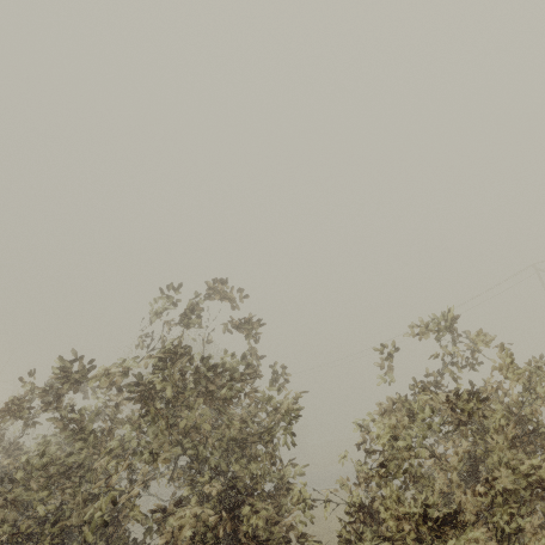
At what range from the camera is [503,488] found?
3886 mm

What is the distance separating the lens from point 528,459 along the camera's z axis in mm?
4052

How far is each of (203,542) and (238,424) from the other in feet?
5.73

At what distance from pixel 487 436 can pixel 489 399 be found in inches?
33.8

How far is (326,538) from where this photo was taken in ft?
45.8

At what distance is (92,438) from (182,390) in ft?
5.38

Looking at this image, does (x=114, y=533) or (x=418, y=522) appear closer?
(x=418, y=522)

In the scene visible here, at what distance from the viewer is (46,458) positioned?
580 cm

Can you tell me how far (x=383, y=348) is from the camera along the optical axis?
594cm

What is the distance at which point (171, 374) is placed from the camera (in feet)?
18.9

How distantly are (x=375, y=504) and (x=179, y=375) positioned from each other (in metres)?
3.20

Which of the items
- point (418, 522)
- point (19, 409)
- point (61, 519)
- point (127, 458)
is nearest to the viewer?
point (418, 522)

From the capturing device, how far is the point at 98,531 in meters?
6.00

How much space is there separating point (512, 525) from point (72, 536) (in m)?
6.57

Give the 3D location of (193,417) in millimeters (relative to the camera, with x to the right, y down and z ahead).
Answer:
(-1136, 2178, 5657)

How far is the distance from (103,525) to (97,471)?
2.01 metres

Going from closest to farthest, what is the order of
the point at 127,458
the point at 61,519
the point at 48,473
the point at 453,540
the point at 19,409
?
1. the point at 453,540
2. the point at 127,458
3. the point at 61,519
4. the point at 48,473
5. the point at 19,409

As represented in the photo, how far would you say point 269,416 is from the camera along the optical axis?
6.68 m

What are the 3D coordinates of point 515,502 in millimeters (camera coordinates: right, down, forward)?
(2577, 2458, 3672)

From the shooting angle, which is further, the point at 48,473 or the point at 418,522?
the point at 48,473

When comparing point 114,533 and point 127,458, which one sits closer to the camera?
point 127,458

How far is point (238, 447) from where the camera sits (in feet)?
20.6

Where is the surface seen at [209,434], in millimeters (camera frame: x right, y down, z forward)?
(-931, 2527, 5860)
